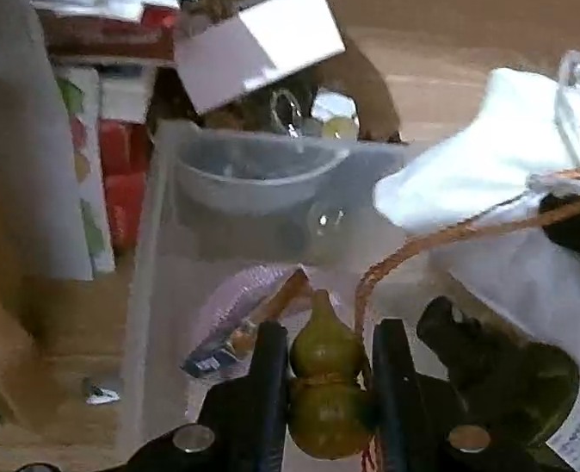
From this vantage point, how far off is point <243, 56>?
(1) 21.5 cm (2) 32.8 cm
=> 1
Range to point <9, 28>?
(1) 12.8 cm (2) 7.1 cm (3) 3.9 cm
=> 1
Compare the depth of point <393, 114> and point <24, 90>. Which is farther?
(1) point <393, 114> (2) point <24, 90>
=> 1
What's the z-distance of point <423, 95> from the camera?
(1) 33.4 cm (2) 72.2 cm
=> 1
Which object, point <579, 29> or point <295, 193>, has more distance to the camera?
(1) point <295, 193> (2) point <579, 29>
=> 2
